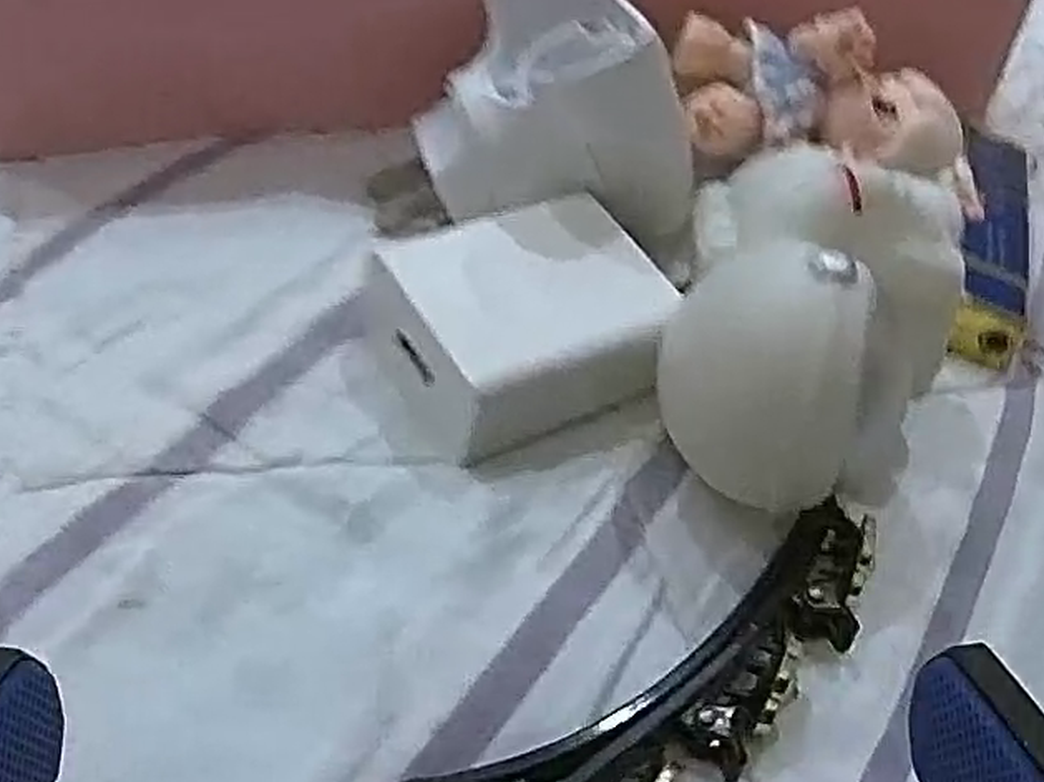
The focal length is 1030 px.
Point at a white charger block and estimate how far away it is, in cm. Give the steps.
Position in the image: (517, 326)
Endpoints: (388, 368), (651, 264)
Size in pixels = sqrt((651 - 388)^2 + (368 - 264)^2) = 283 px
Physical size: about 5.3 cm
Distance = focal length * physical size / size in pixels = 1030 * 5.3 / 283 = 19.3 cm
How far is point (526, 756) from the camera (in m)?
0.138
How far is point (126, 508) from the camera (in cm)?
16.3
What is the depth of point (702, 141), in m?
0.220
